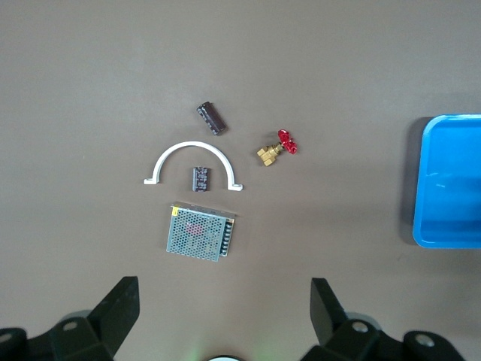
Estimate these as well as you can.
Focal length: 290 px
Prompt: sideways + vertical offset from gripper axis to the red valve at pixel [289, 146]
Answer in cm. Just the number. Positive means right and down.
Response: (9.7, -9.8)

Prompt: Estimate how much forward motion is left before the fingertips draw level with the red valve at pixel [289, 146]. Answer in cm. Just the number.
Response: 38.8

